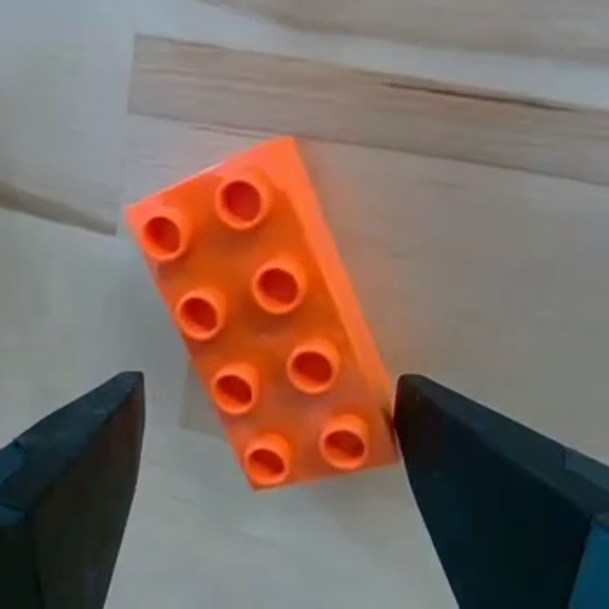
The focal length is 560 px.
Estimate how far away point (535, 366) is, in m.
0.113
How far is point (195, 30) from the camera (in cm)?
11.3
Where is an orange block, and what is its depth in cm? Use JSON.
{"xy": [262, 337], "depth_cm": 10.2}
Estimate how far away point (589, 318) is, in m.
0.107
